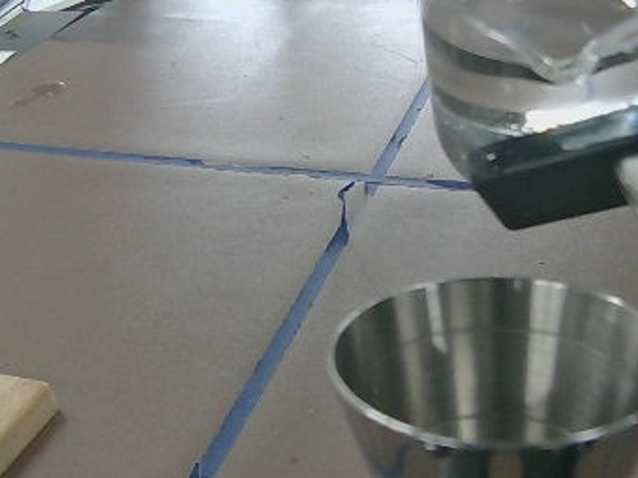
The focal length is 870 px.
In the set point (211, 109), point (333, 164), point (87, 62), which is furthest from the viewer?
point (87, 62)

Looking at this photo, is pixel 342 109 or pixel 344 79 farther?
pixel 344 79

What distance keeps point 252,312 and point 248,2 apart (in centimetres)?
54.3

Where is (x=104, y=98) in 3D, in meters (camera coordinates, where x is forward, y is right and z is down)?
(0.760, -0.180, -0.120)

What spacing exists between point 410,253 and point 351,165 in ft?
0.39

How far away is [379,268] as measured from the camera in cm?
51.0

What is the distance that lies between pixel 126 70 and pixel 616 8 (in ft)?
2.34

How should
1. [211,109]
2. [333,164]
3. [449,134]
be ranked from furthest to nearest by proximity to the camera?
[211,109], [333,164], [449,134]

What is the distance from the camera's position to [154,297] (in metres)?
0.51

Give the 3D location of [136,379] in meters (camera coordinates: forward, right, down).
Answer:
(0.455, -0.090, 0.070)

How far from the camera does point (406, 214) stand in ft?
1.83

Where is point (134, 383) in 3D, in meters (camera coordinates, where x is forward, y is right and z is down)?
(0.452, -0.090, 0.071)

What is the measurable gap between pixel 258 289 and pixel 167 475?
135 mm

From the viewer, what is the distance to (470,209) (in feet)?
1.81

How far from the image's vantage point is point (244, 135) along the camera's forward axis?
0.67 m

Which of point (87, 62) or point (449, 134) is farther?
point (87, 62)

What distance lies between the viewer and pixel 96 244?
22.29 inches

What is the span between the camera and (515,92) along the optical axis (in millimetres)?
148

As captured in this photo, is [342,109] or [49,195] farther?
[342,109]

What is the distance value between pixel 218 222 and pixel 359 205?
0.297ft

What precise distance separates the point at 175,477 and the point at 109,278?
16.8cm

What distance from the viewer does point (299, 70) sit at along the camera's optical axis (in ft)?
2.54

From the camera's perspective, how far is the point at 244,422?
1.381 feet
